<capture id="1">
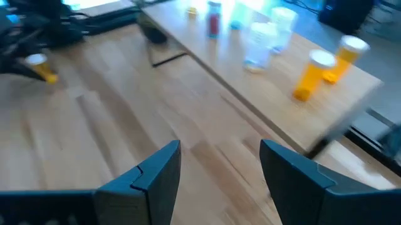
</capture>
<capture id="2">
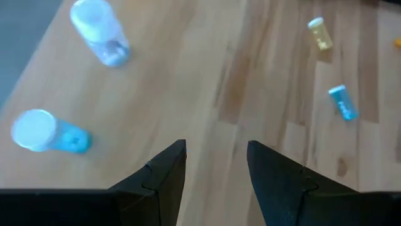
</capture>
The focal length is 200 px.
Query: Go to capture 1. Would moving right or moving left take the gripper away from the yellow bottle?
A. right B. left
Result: B.
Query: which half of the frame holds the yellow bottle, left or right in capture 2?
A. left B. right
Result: B.
